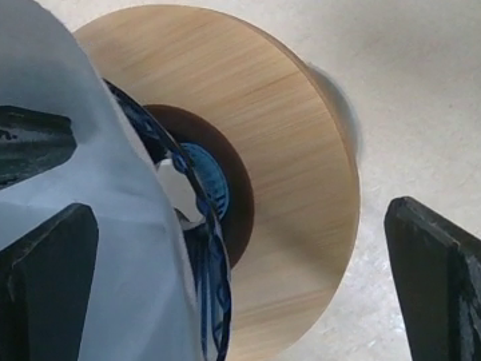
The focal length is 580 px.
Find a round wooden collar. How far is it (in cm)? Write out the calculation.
Pixel: (186, 56)
Opposite edges: (175, 6), (315, 320)
Apparent size = sqrt((315 - 175)**2 + (320 - 6)**2) = 344 px
Real size ~ 10.1 cm
Distance = focal length * real size / apparent size = 580 * 10.1 / 344 = 17.0 cm
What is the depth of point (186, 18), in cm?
16.7
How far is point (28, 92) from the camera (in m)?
0.117
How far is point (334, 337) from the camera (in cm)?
33.1
